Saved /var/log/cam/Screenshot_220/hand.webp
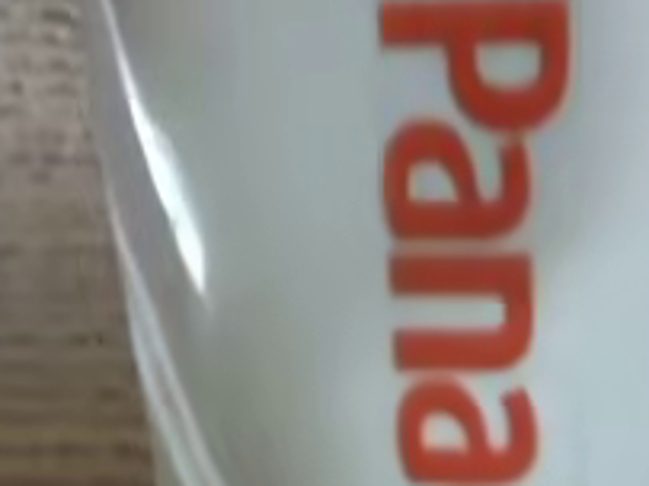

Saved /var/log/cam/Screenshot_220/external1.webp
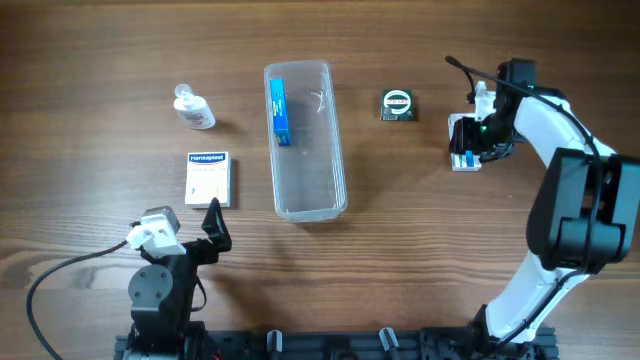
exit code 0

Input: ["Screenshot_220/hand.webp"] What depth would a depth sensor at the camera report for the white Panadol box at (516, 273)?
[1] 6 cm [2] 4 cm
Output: 1
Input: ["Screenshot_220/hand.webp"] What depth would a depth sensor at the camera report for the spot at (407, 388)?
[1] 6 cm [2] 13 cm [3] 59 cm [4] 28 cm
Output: 1
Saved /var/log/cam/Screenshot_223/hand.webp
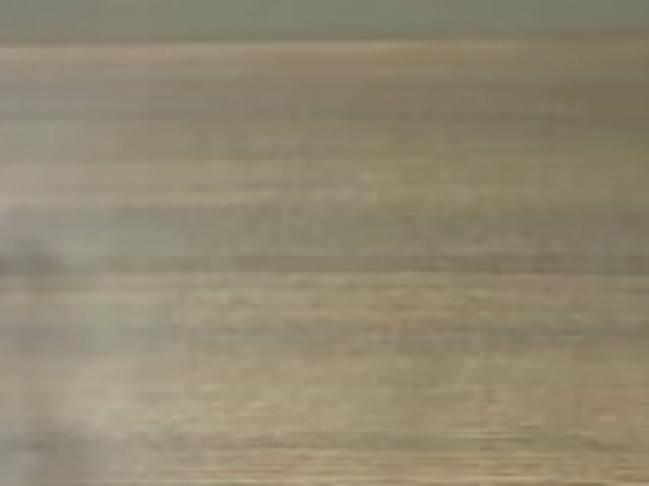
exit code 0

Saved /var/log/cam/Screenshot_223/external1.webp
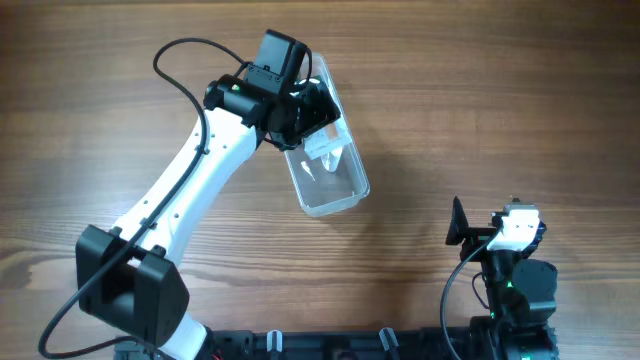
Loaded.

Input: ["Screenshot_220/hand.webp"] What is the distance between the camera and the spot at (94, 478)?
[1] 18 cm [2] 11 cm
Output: 2
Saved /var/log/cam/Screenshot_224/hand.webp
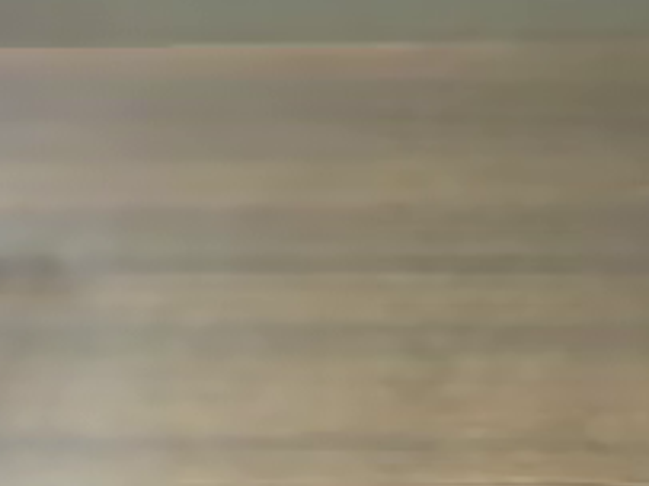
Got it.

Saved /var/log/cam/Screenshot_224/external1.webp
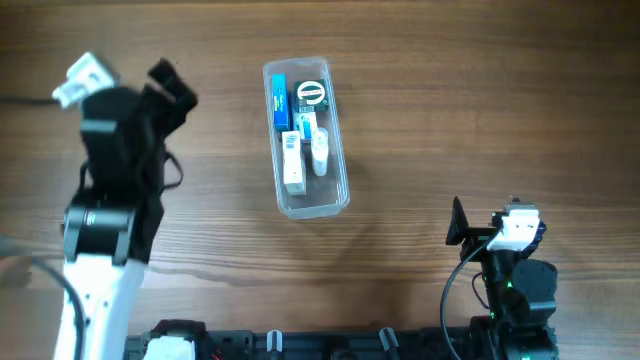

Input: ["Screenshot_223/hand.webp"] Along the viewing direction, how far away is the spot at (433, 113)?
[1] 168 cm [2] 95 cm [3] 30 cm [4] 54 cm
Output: 4
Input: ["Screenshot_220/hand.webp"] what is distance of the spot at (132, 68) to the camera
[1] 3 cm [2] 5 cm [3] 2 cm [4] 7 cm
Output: 4
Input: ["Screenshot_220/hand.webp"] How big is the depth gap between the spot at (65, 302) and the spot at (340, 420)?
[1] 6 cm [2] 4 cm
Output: 2
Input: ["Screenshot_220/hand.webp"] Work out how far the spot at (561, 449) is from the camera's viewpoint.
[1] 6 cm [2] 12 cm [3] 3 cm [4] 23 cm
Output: 1
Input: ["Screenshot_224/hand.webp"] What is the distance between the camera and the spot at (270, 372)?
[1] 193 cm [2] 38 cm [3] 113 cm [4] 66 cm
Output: 2
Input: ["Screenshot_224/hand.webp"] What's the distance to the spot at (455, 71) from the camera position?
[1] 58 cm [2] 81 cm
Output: 1
